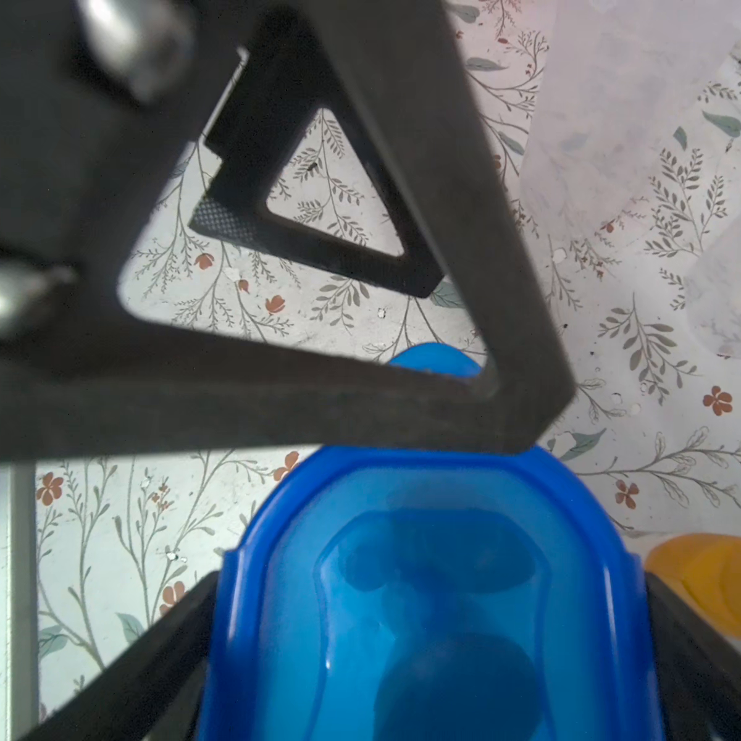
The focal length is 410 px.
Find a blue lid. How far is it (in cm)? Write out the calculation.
Position in the image: (433, 615)
Edge pixels: (218, 594), (644, 594)
Size in pixels = 644 − 218 = 426 px
True size ≈ 8.3 cm
Depth = focal length × true size / size in pixels = 410 × 8.3 / 426 = 8.0 cm
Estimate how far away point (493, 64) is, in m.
0.333
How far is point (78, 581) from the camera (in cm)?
21.1
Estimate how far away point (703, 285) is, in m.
0.247
